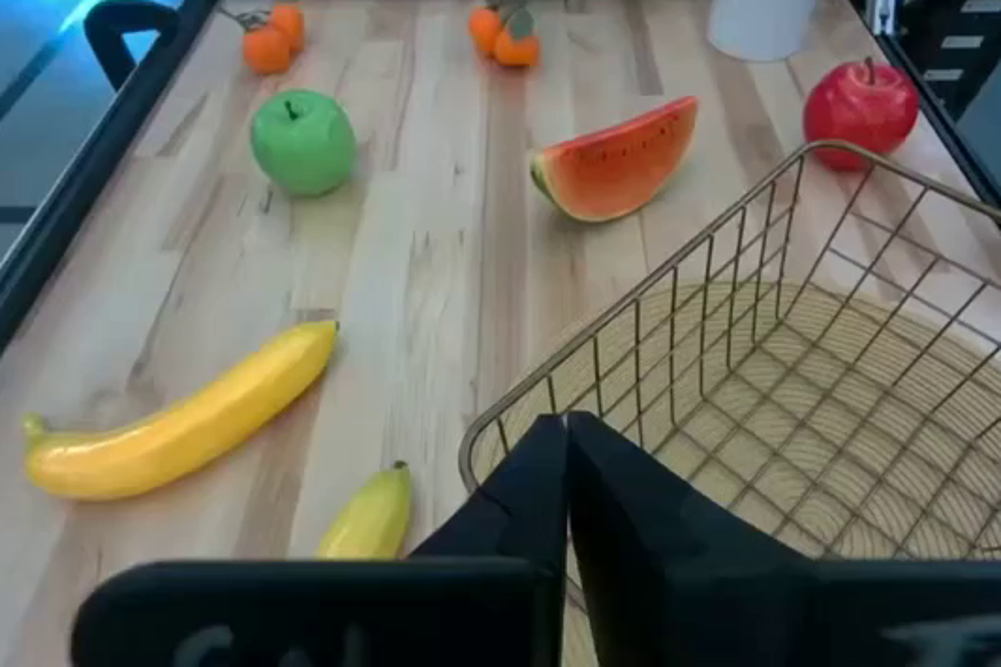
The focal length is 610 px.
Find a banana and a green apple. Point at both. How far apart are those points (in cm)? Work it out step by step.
Banana: at (89, 466), depth: about 33.0 cm
Green apple: at (301, 132), depth: about 45.2 cm
Gap in the image plane: about 23.6 cm
Depth gap = 45.2 - 33.0 = 12.2 cm
Straight-line distance = sqrt(gap in the image plane^2 + depth gap^2) = sqrt(23.6^2 + 12.2^2) = 26.6 cm
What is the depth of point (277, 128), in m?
0.452
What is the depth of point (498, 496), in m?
0.073
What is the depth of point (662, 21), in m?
0.656
